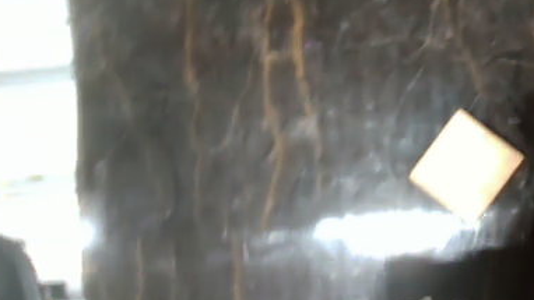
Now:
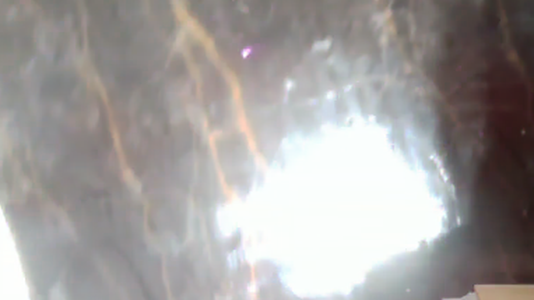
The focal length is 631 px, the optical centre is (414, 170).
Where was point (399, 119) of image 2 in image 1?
[430, 77]
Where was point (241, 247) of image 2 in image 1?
[268, 160]
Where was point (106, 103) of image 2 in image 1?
[187, 10]
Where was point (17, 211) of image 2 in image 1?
[89, 84]
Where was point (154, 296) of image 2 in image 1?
[185, 183]
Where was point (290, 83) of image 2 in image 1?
[345, 25]
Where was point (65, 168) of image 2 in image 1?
[138, 56]
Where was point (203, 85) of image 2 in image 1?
[271, 12]
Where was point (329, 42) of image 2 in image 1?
out of view
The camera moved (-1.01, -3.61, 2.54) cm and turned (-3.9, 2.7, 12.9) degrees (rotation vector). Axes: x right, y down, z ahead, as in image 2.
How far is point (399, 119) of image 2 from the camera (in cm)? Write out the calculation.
Same point in image 1: (430, 77)
Lens distortion: small
With the camera's turn undone = (430, 77) rotated by (3.9, -2.7, -12.9) degrees = (374, 35)
Parallax in y = 35 − 119 = -84 px
Pixels from centre = 35 − 170 = -135 px
Depth = (focal length × move down − pixels from centre × move ahead) / parallax = (631 × (-3.61) − (-135) × 2.54) / (-84) = (-2277.91 − (-342.9)) / (-84) = -1935.01 / (-84) = 23.0 cm
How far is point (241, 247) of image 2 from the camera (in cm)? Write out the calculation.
Same point in image 1: (268, 160)
Lens distortion: small
With the camera's turn undone = (268, 160) rotated by (3.9, -2.7, -12.9) degrees = (233, 154)
Parallax in y = 154 − 247 = -93 px
Pixels from centre = 154 − 170 = -16 px
Depth = (focal length × move down − pixels from centre × move ahead) / parallax = (631 × (-3.61) − (-16) × 2.54) / (-93) = (-2277.91 − (-40.64)) / (-93) = -2237.27 / (-93) = 24.1 cm
